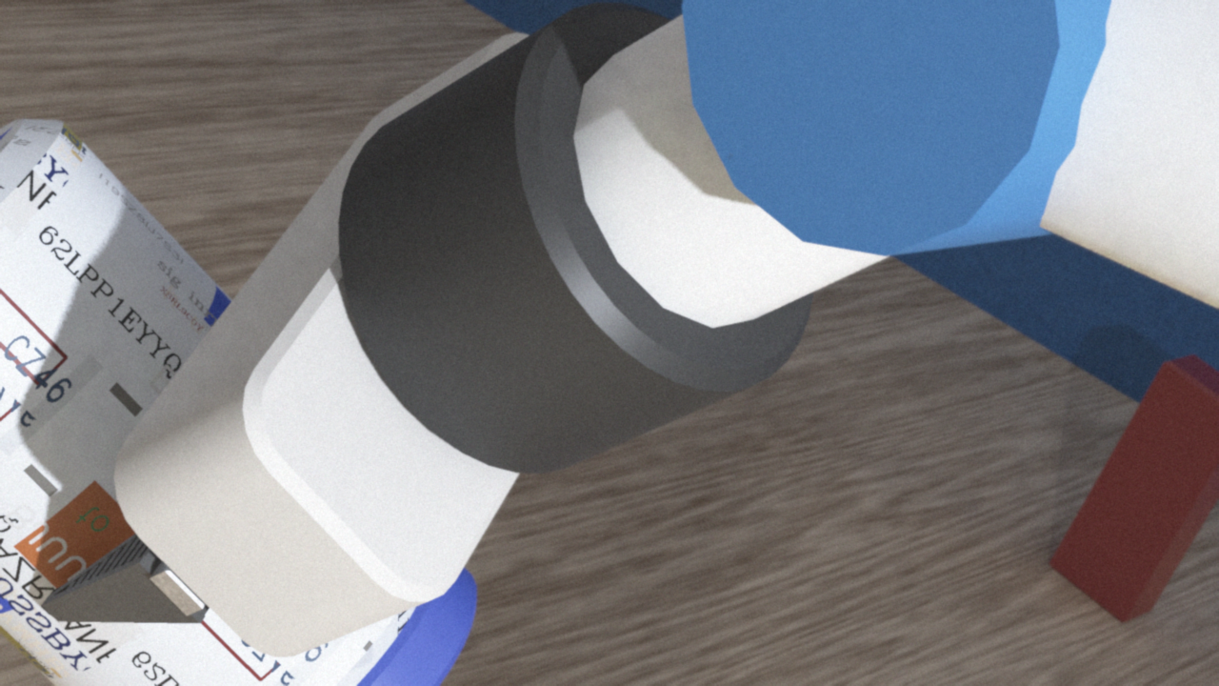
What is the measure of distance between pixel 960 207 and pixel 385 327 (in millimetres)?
123

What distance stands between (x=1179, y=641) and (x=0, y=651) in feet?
4.260

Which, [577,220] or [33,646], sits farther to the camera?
[33,646]

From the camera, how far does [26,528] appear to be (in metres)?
0.514

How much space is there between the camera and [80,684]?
1.765 ft

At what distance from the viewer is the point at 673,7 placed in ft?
10.859

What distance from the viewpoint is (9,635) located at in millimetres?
540

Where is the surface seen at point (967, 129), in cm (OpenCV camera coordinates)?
(5.1, -3.0, 36.0)

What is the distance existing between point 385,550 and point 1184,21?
0.168 m

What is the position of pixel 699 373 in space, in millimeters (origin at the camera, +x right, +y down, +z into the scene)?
(15, 5, 431)

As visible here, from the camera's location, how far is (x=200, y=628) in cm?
52.4

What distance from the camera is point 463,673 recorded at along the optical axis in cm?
213.6

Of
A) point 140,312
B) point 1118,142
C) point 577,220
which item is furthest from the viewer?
point 140,312

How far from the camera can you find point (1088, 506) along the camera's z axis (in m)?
2.661

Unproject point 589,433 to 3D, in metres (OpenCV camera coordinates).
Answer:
(-0.003, 0.016, 0.449)

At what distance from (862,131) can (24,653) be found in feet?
0.841

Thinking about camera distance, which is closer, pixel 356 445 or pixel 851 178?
pixel 851 178

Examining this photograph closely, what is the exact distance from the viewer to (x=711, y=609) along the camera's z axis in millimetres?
2372

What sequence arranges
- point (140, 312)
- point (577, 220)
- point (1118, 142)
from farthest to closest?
point (140, 312), point (577, 220), point (1118, 142)

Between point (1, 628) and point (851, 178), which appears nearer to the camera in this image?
point (851, 178)

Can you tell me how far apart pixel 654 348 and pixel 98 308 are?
142mm

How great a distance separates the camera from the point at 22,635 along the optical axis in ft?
1.754
